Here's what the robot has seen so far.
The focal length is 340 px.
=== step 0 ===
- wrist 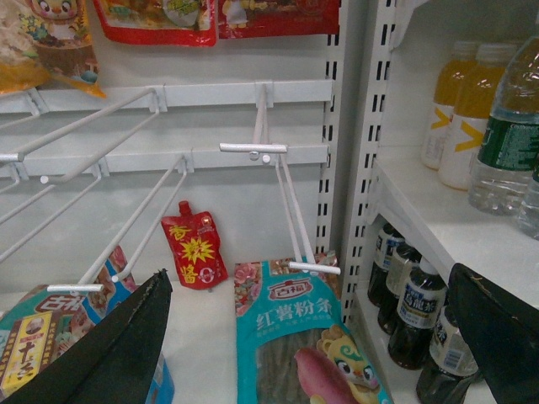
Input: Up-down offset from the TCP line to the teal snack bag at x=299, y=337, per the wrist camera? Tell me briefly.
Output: A correction of 0.344 meters down.
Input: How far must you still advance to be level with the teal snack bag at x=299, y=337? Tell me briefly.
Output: Approx. 0.262 meters.
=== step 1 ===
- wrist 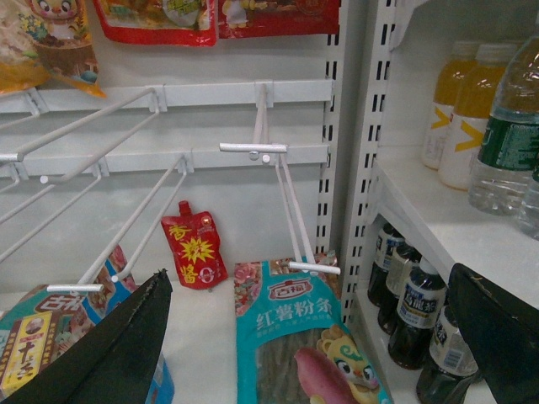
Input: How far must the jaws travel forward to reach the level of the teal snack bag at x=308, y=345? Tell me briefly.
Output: The teal snack bag at x=308, y=345: 0.245 meters.
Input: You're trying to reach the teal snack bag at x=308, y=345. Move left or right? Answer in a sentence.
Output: Pretty sure it's right.
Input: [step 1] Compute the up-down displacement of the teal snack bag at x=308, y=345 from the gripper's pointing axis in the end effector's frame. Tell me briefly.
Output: 0.341 meters down relative to the gripper axis.
